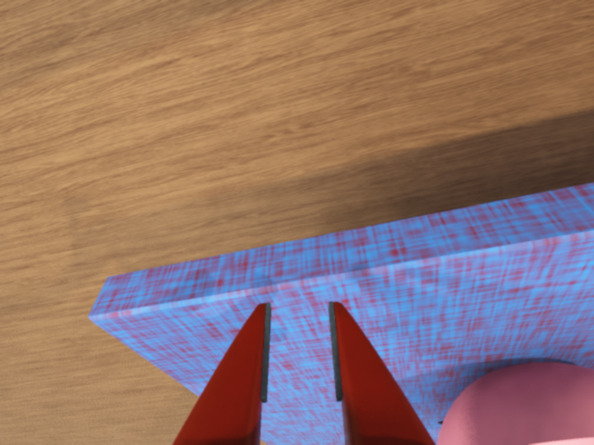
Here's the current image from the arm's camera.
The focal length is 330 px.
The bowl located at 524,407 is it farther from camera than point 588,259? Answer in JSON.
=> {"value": true}
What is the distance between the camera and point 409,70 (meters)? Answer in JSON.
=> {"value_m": 0.718}
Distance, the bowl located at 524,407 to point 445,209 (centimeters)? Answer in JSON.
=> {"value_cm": 90.5}
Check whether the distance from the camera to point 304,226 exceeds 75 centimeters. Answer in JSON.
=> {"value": true}
